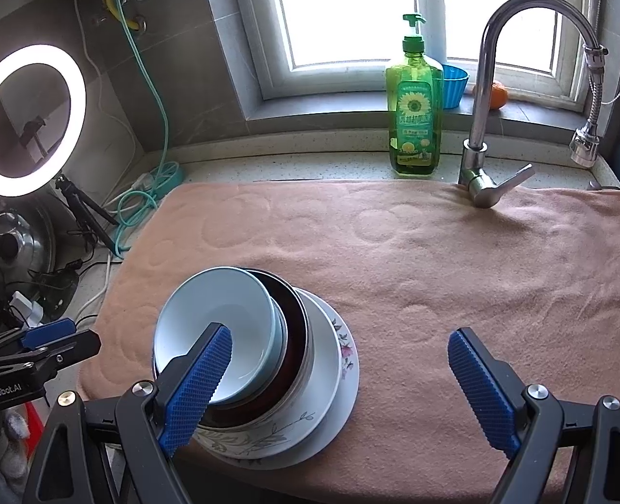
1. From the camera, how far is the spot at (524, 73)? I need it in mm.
Around 459 mm.
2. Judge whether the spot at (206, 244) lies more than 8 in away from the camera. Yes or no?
yes
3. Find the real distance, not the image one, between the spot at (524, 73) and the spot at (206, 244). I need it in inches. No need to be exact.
Close to 30 in.
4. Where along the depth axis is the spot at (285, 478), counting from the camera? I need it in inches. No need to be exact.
I'd estimate 9 in.
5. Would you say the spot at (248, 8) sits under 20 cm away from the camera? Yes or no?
no
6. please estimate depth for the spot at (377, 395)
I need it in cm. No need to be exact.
Roughly 26 cm.
